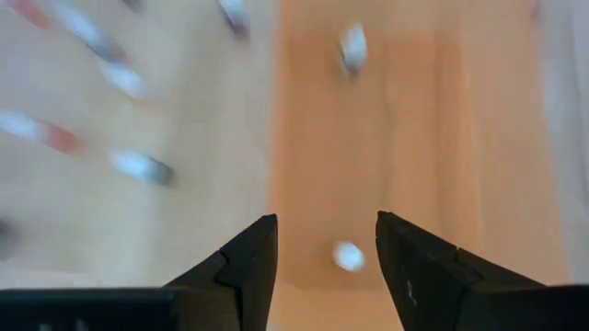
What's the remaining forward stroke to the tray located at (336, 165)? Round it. 14 cm.
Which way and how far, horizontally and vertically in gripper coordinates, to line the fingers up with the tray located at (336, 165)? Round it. Right by 2 cm, down by 3 cm.
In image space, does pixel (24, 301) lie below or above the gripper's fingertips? Below.
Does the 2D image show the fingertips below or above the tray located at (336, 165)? Below.
